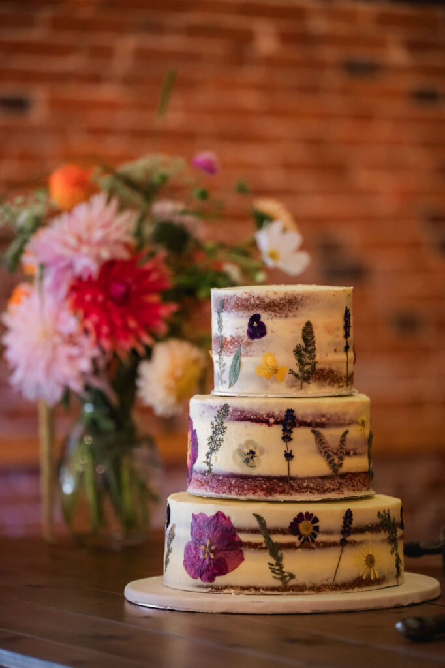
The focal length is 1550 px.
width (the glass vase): 0.14 meters
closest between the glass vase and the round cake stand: the round cake stand
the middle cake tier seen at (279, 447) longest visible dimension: 0.20 meters
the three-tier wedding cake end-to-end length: 0.33 meters
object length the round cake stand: 0.33 meters
